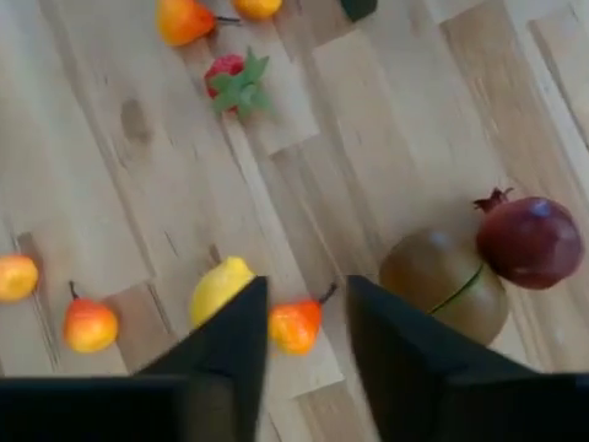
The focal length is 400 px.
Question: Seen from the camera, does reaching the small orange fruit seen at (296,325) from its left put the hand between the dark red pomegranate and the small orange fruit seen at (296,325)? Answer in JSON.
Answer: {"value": "no"}

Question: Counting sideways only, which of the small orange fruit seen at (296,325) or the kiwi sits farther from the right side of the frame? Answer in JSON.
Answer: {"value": "the small orange fruit"}

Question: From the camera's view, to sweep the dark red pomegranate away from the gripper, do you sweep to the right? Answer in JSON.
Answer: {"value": "yes"}

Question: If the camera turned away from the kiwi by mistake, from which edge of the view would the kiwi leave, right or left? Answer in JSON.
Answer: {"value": "right"}

